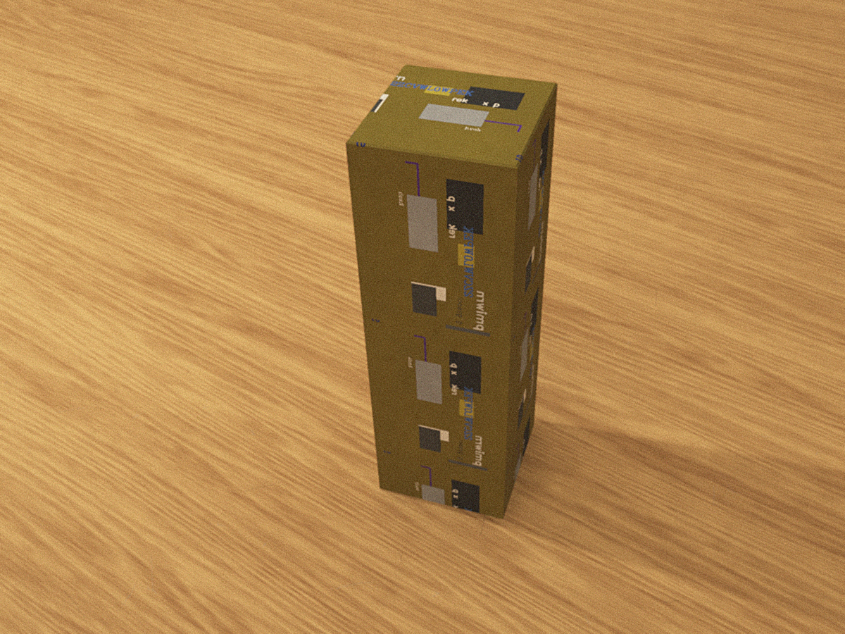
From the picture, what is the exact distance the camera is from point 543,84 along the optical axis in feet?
1.249

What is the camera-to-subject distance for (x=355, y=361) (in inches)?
22.16

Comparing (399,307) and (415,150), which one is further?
(399,307)

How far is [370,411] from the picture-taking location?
1.743ft

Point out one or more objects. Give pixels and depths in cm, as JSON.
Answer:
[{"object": "box", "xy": [453, 277], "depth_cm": 37.8}]

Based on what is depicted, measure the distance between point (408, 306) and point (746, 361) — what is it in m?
0.255

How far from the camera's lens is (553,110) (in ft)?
1.258

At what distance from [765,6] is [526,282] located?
0.679m

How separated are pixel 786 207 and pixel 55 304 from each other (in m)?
0.514

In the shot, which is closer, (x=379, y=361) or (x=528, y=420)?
(x=379, y=361)

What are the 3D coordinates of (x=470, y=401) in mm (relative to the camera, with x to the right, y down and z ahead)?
(22, 39, 422)

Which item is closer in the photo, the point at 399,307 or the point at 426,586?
the point at 399,307

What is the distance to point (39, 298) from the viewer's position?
0.619 metres

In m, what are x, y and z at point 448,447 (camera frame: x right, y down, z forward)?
(0.012, 0.063, 0.448)

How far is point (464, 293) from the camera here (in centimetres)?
38.1

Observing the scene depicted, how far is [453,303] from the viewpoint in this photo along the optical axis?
387 mm

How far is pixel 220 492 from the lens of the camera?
1.611ft

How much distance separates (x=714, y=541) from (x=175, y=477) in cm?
28.1
